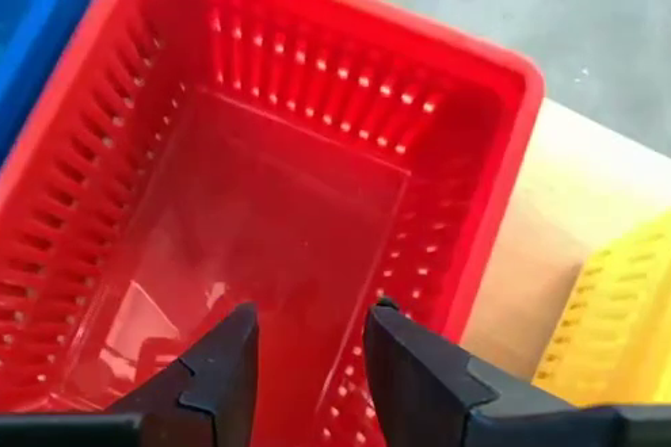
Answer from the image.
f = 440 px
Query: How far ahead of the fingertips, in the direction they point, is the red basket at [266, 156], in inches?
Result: 4.1 in.
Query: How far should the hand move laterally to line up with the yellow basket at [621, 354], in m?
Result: Right 0.088 m.
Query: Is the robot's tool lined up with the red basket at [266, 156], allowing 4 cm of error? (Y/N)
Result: Y.
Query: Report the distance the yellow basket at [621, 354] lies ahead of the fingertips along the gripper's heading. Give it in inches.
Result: 0.4 in.
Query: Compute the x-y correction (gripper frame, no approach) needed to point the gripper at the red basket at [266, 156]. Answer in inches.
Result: Left 0.5 in, up 0.9 in.
